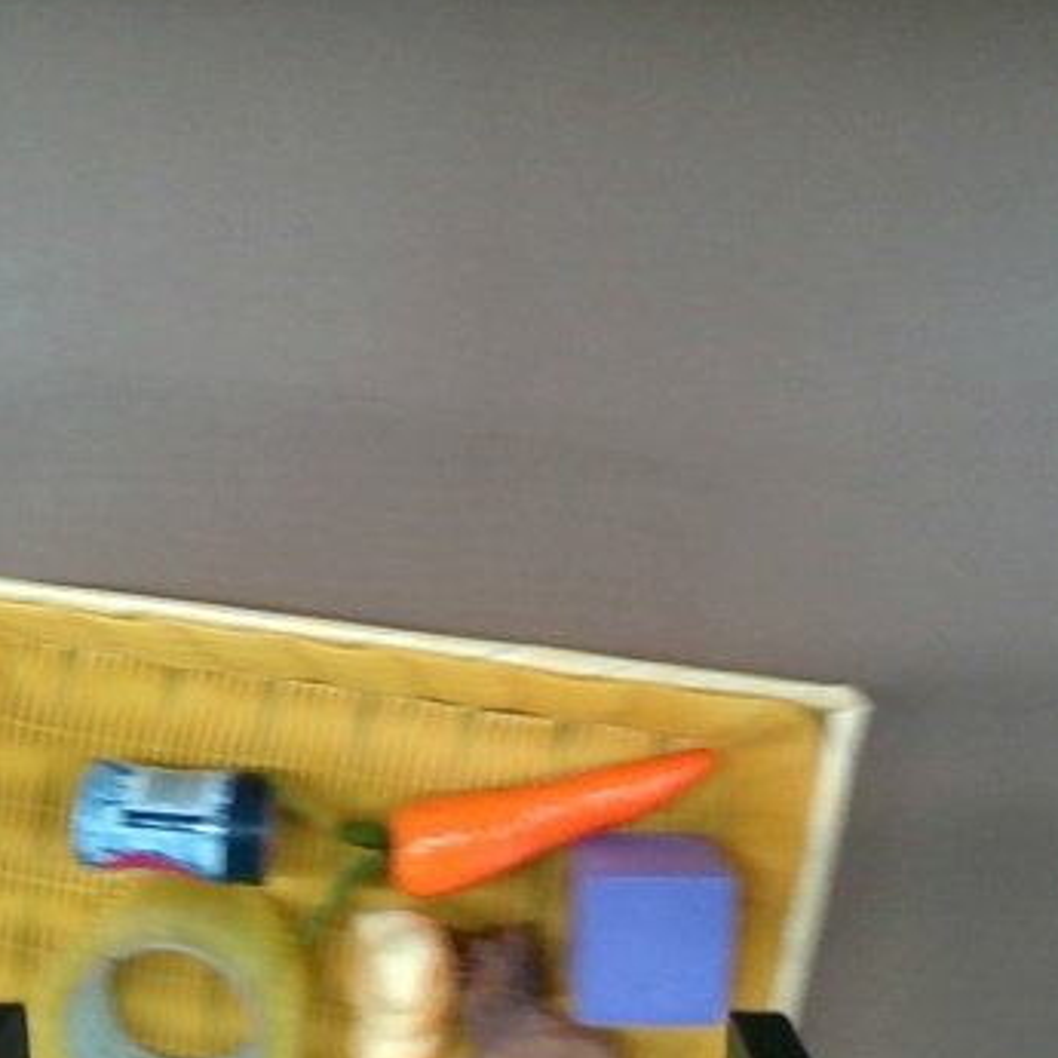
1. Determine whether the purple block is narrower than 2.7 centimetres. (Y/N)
N
